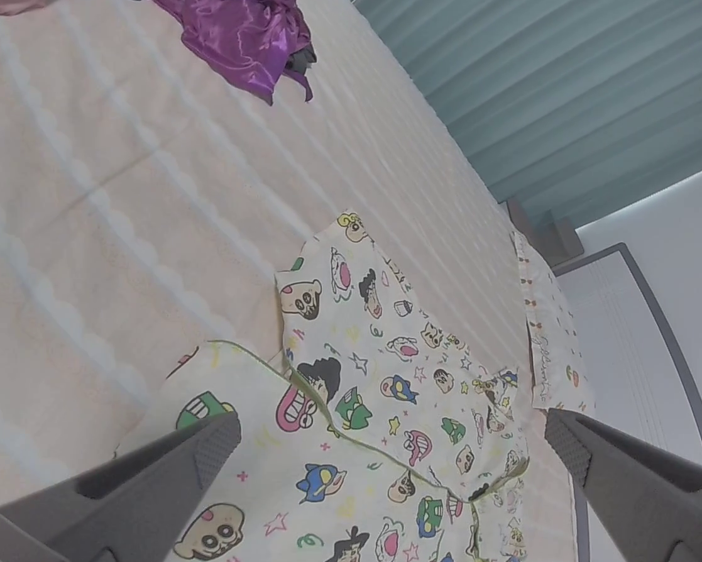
Input: Depth-wise, the spot at pixel (x=654, y=149) or the spot at pixel (x=549, y=402): which comes first?
Output: The spot at pixel (x=549, y=402).
Input: Work out how far the spot at pixel (x=159, y=232) is from the spot at pixel (x=629, y=76). Use mm.
Output: 1808 mm.
Input: Tell me how far into the scene the spot at pixel (x=629, y=76) sits, measured from the camera. Use mm.
Output: 973 mm.
Input: Is the spot at pixel (x=159, y=232) at less than 490 mm from the camera?
Output: Yes.
Input: The spot at pixel (x=592, y=145) and the spot at pixel (x=687, y=247): which is further from the camera?
Output: The spot at pixel (x=592, y=145).
Input: What is the depth value of the spot at pixel (x=645, y=82)? Use mm.
Output: 957 mm.
Input: The spot at pixel (x=654, y=149) from the spot at pixel (x=592, y=145), distance? Use mm.
Output: 362 mm.
Input: dist the spot at pixel (x=645, y=82) to the spot at pixel (x=687, y=247)? Use mm.
Output: 793 mm.
